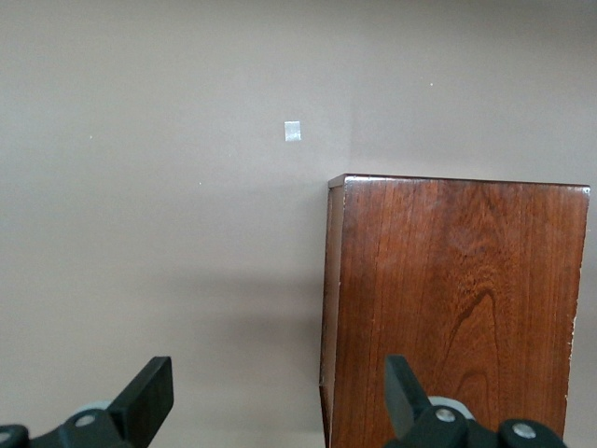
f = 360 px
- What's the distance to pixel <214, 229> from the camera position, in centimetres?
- I'd say 57.4 cm.
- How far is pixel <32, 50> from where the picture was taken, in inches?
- Maybe 21.4 in.
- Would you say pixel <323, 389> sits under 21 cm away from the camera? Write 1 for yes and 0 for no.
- 0
